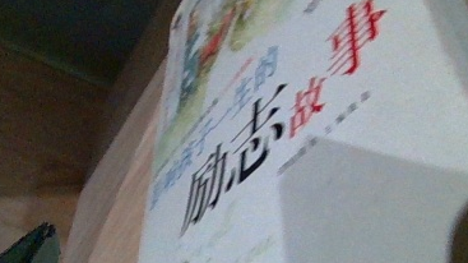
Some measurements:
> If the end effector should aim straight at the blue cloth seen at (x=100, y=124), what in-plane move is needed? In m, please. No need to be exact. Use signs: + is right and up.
no blue cloth in view
> For the fingertips to meet the thin white-blue paperback seen at (x=323, y=110), what sideways, vertical and forward/back shift is required? In m, please. No need to be exact. Positive means right and up and forward.
0.01, 0.02, 0.02
